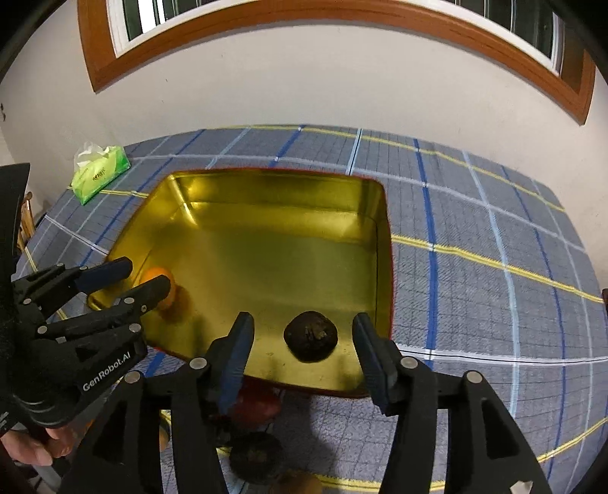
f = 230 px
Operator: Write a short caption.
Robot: Robot grippers reach towards a shiny tray holding round items on a checked tablecloth.
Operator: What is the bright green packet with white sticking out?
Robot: A pack of tissues
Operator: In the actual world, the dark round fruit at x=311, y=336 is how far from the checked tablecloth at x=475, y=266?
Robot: ~188 mm
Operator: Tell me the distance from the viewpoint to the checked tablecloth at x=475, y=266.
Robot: ~197 mm
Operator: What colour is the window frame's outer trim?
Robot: Orange-brown
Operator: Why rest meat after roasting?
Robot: Resting lets the juices settle so the meat stays moist when cut.
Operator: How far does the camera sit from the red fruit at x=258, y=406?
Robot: ~121 mm
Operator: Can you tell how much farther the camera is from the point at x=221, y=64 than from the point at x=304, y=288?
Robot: ~203 mm
